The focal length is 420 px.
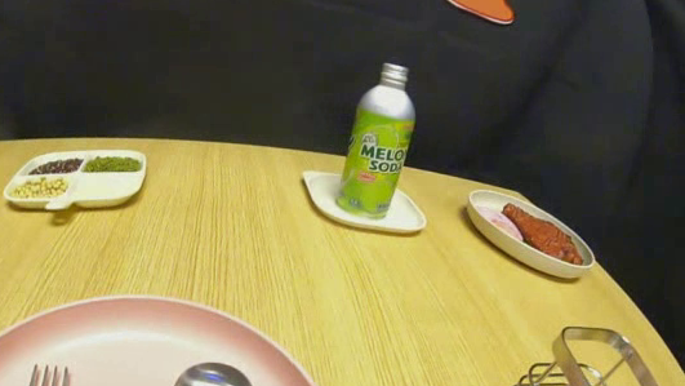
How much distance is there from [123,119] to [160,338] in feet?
1.920

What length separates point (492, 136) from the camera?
2.763 feet

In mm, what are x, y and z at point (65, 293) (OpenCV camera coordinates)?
(-192, 74, 241)

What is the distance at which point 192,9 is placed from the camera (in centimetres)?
61.8

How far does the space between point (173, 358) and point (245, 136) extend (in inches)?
22.64

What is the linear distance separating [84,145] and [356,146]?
40.0 centimetres

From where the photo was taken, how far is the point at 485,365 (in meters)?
0.289

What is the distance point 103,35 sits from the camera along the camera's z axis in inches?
23.64

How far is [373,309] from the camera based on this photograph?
0.319m

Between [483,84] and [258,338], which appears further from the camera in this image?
[483,84]

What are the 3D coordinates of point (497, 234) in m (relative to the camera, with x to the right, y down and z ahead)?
(0.188, 0.043, 0.486)

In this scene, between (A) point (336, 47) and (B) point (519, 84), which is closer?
(A) point (336, 47)

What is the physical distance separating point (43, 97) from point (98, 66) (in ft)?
0.414

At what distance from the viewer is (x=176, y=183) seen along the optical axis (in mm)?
465

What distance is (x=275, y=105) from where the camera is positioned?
28.30 inches

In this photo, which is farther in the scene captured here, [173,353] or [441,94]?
[441,94]

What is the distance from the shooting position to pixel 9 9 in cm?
52.7
